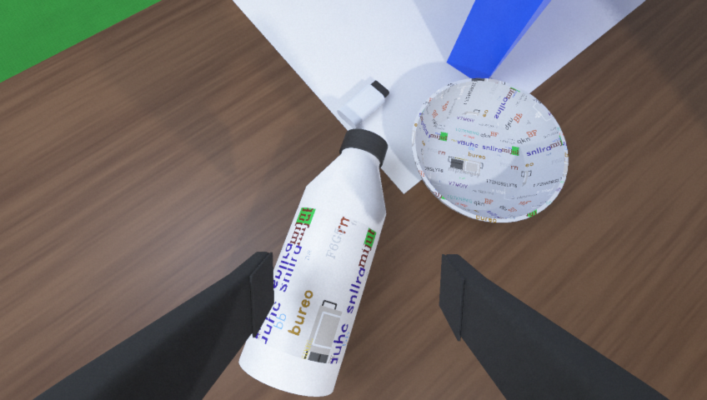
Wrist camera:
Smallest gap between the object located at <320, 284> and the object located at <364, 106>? Roughly 0.022 meters
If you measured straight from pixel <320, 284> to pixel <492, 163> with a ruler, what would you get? Roughly 0.159 meters
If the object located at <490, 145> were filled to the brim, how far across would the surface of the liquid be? Roughly 0.101 meters
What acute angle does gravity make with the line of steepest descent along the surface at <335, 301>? Roughly 60 degrees
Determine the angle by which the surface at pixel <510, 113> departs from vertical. Roughly 28 degrees
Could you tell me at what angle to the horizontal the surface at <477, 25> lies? Roughly 90 degrees
